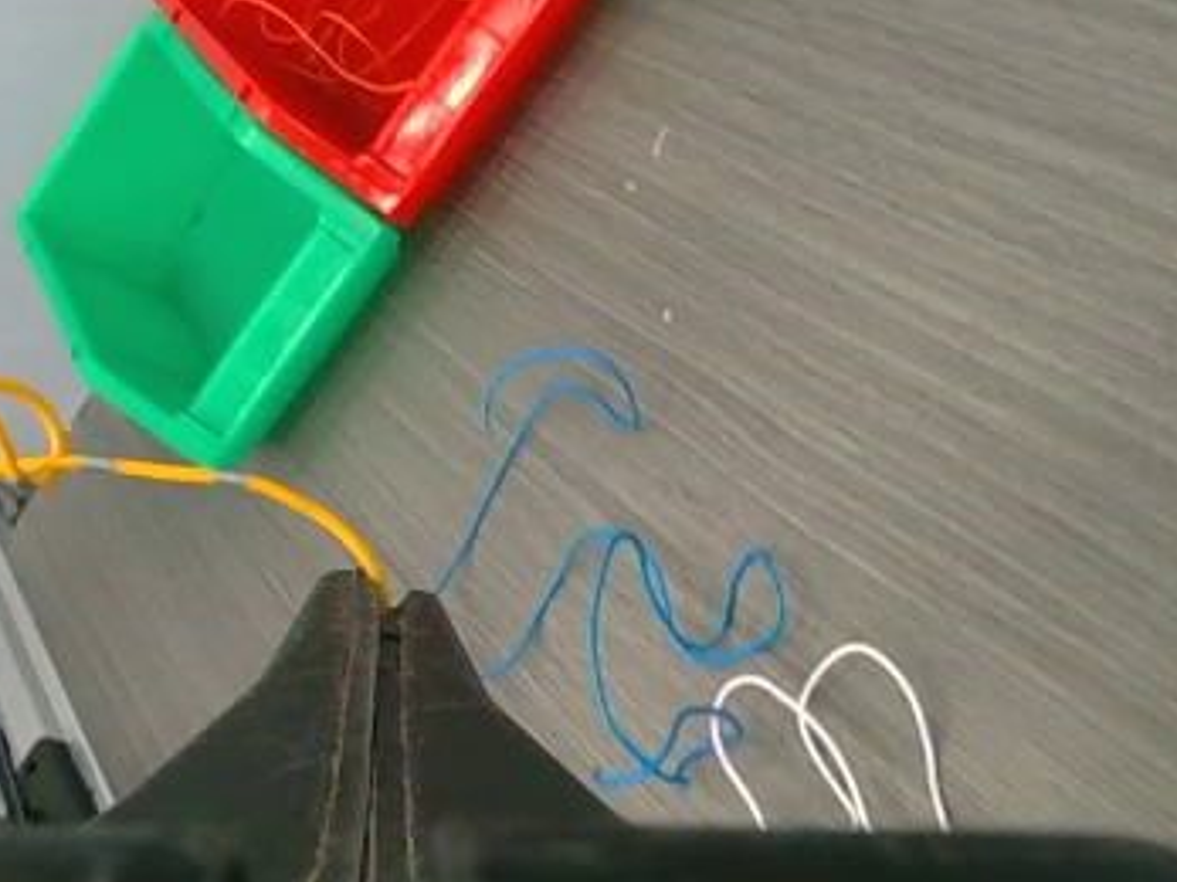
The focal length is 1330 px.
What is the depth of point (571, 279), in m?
0.45
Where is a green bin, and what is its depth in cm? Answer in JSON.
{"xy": [205, 269], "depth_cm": 62.3}
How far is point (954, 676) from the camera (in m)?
0.32
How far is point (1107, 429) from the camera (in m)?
0.31
